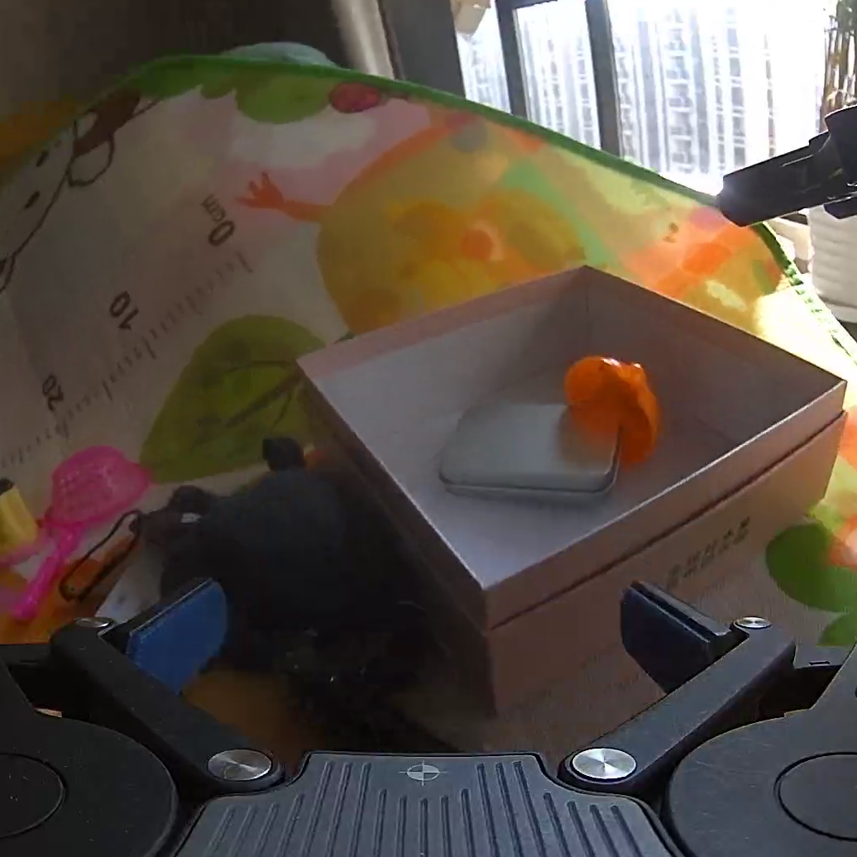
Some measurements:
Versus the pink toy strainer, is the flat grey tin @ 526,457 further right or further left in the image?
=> Right.
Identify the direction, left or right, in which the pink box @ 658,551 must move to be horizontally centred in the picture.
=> Left.
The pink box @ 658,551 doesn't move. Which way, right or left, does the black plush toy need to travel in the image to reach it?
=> Right.
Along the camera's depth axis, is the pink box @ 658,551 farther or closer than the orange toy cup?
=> Closer.
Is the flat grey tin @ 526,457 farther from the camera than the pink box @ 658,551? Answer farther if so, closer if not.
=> Farther.
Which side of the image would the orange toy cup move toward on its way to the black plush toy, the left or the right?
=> Left.
